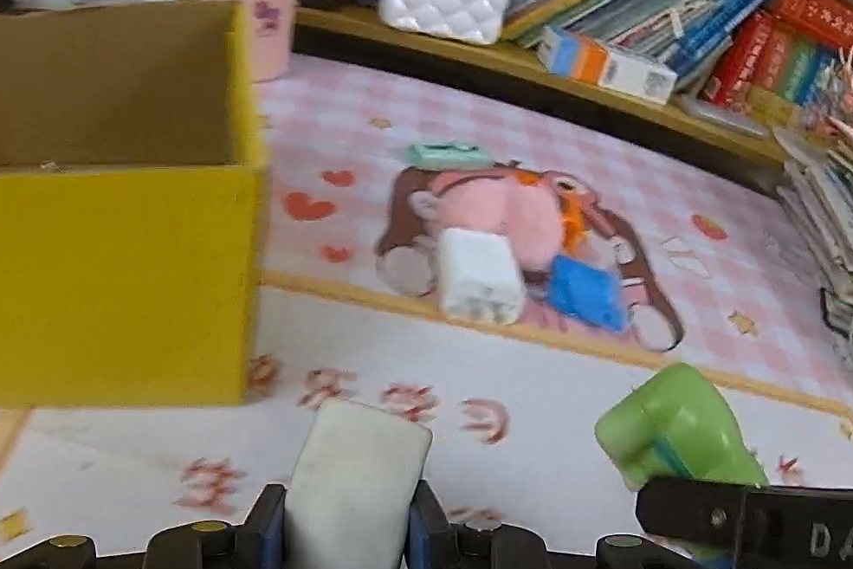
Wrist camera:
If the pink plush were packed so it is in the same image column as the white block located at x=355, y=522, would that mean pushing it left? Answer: yes
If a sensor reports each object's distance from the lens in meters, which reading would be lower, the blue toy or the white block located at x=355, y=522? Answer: the white block
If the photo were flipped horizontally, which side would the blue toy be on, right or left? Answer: left
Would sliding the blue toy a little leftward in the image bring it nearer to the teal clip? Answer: yes
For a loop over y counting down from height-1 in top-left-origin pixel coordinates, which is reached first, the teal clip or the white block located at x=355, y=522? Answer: the white block
